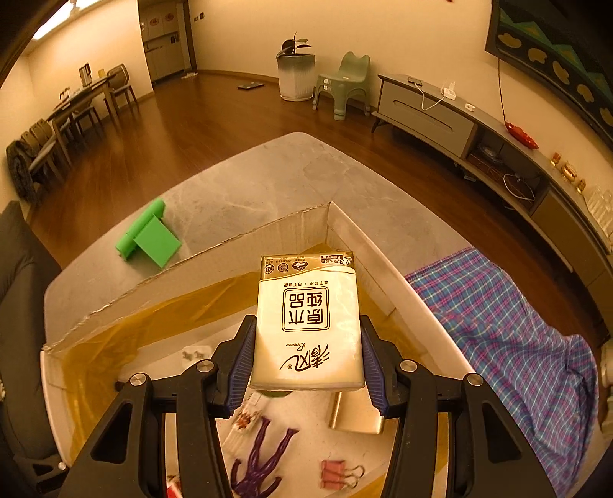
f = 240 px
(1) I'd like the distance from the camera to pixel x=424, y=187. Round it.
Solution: 44 in from the camera.
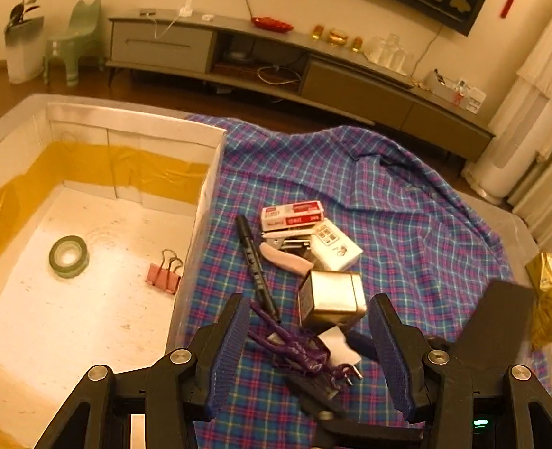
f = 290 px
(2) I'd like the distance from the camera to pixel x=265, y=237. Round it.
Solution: 12 in from the camera.
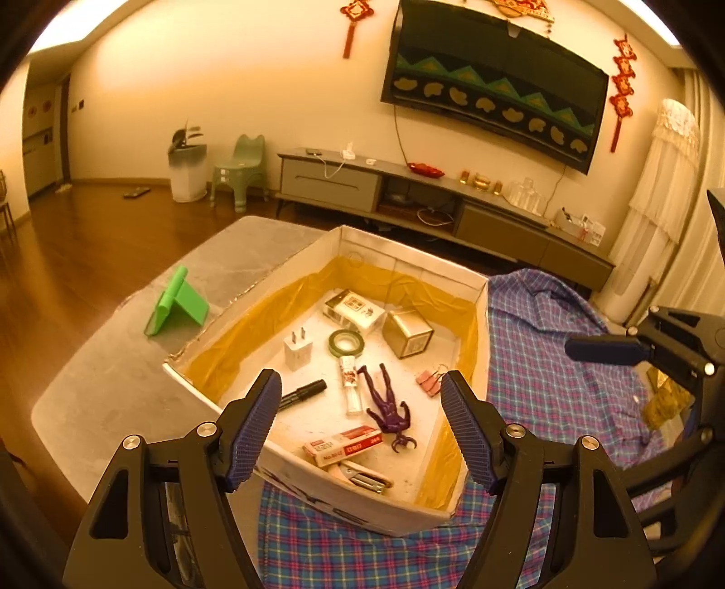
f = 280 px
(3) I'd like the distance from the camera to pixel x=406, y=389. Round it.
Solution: 13 in from the camera.
